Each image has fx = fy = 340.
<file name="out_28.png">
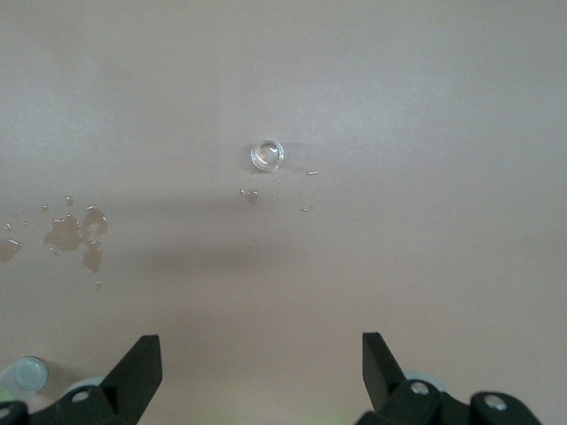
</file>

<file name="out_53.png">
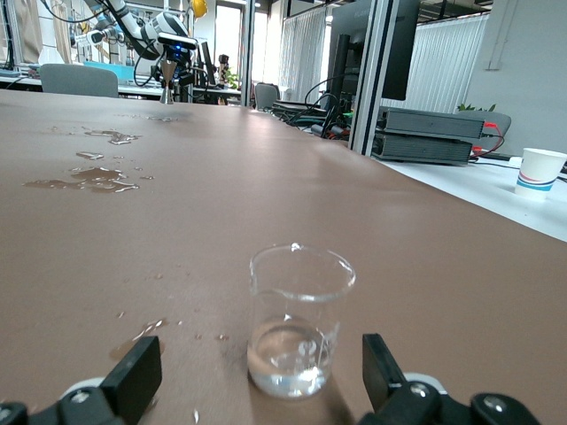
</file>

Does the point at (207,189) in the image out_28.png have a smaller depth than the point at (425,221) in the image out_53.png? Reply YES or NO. NO
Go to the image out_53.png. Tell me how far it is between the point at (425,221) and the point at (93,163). 47.6 centimetres
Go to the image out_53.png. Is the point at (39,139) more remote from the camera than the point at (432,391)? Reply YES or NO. YES
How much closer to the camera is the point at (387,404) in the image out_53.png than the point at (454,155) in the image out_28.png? 50.3 centimetres
